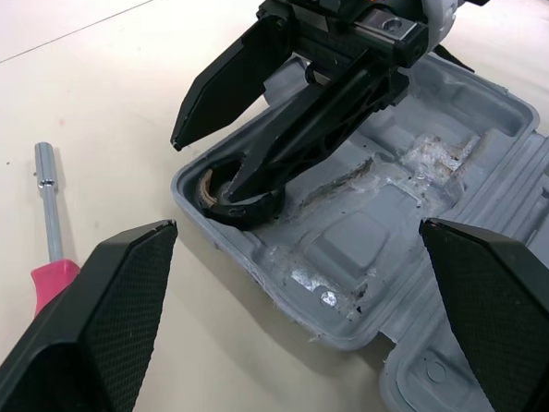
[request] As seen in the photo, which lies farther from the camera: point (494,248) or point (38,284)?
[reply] Point (38,284)
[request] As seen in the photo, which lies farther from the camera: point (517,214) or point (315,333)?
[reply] Point (517,214)
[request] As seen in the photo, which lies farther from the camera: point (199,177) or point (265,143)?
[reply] Point (199,177)
